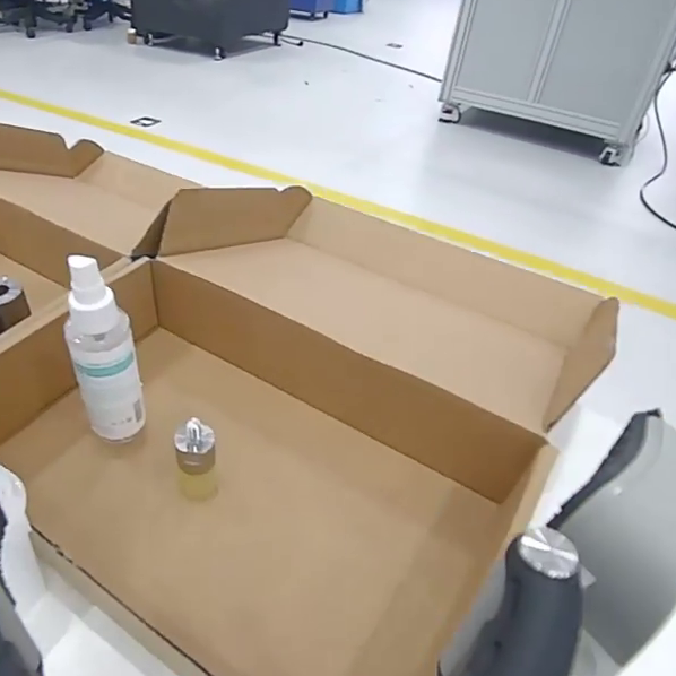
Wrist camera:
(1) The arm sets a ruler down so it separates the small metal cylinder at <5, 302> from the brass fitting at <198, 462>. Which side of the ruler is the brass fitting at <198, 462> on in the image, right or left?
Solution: right
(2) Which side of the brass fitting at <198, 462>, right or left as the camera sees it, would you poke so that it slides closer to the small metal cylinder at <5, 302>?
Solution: right
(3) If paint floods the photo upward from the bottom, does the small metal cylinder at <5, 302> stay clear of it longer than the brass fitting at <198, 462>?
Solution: yes
